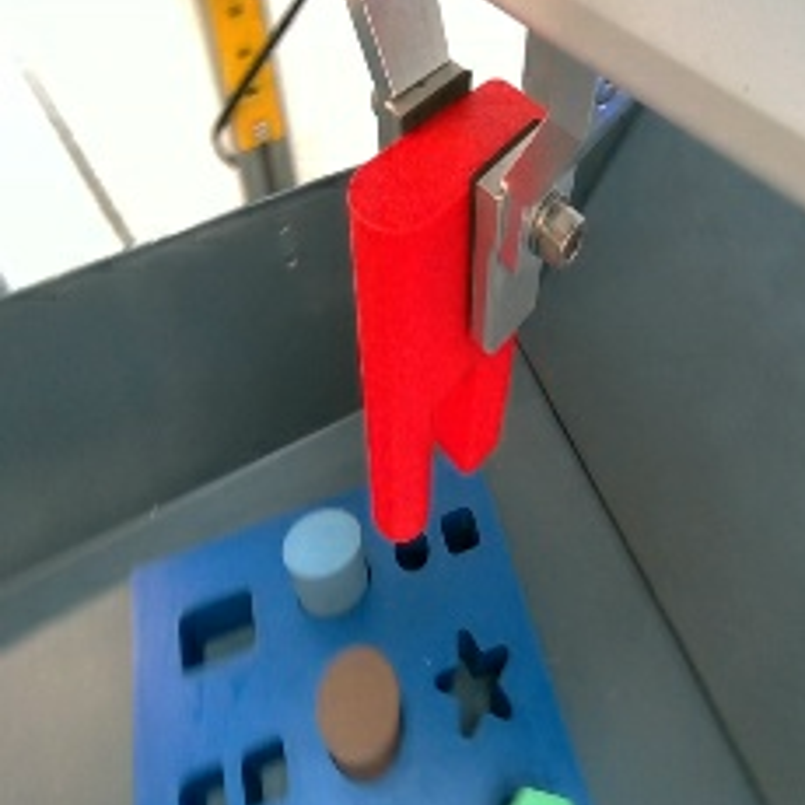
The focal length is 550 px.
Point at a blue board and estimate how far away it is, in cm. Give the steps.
Location: (229, 663)
Edges: (138, 649), (537, 649)
Apparent size = 537 - 138 = 399 px
Physical size ≈ 23.5 cm
Distance from the camera = focal length · physical size / apparent size = 550 · 23.5 / 399 = 32.4 cm
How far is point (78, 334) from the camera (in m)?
0.330
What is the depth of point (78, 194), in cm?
36.1
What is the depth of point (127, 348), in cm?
34.7
